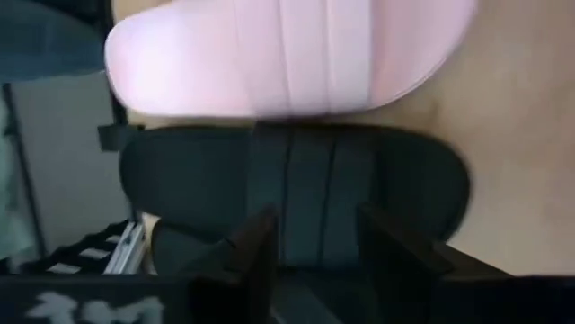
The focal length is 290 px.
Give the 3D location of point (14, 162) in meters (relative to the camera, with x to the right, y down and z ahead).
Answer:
(-1.423, -0.006, 1.494)

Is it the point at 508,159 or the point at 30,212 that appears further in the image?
the point at 30,212

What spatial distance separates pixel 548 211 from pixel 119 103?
0.343 meters

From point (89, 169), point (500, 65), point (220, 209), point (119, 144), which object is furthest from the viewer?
point (89, 169)

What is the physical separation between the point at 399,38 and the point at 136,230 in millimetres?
287

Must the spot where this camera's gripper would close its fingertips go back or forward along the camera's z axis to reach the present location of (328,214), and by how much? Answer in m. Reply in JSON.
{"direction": "forward", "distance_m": 0.061}

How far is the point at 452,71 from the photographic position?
0.588 ft

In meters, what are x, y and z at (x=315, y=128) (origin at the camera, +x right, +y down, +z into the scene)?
(0.017, -0.022, 0.183)

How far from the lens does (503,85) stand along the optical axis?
172 millimetres

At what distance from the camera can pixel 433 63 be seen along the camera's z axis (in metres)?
0.161

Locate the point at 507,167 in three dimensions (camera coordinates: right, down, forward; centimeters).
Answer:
(13.7, 0.3, 18.1)

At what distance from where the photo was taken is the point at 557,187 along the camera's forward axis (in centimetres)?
17.4

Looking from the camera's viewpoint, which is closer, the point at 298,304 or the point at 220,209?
the point at 298,304

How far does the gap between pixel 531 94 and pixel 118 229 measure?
21.66 inches

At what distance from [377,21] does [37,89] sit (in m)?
1.704

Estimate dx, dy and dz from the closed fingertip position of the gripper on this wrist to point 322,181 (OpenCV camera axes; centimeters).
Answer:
(0.9, -0.8, 5.9)

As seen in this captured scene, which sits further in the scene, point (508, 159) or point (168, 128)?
point (168, 128)

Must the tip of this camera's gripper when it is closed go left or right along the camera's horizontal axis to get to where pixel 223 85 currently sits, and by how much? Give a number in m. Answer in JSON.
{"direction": "left", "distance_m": 0.055}

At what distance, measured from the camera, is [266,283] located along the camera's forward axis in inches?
3.13

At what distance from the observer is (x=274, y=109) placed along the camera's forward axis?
0.176m

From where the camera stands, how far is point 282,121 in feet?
0.611

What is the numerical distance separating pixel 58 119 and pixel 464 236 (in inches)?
64.79

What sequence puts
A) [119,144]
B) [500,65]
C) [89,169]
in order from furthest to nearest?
[89,169]
[119,144]
[500,65]

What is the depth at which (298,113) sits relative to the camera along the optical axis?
17.8 cm

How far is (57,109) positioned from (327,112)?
1.574 meters

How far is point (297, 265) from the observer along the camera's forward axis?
18.4 centimetres

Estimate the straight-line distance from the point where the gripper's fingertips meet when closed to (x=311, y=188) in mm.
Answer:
61
